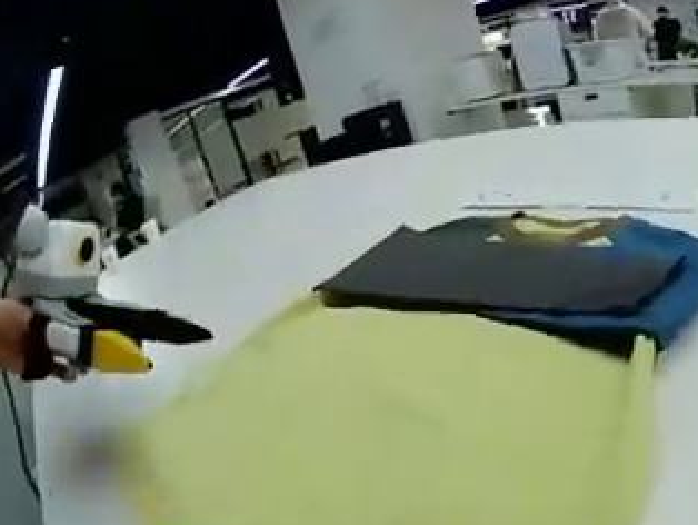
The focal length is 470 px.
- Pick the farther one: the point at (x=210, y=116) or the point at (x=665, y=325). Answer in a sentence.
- Between the point at (x=210, y=116) and the point at (x=665, y=325), the one lying at greater depth is the point at (x=210, y=116).
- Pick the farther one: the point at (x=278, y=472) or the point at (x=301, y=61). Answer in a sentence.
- Between the point at (x=278, y=472) and the point at (x=301, y=61), the one lying at greater depth is the point at (x=301, y=61).
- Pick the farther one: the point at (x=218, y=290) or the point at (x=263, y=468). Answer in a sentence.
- Between the point at (x=218, y=290) and the point at (x=263, y=468), the one lying at greater depth is the point at (x=218, y=290).
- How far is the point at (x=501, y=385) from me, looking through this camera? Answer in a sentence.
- From the viewpoint of this photo, the point at (x=501, y=385) is 23.3 centimeters away.
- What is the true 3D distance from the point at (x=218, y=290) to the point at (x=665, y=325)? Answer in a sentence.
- Between the point at (x=218, y=290) and the point at (x=665, y=325), the distance is 54.6 centimeters.
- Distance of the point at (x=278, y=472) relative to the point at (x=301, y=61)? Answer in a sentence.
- The vector from the point at (x=301, y=61) to the point at (x=278, y=472) has a length of 343.7 centimeters.
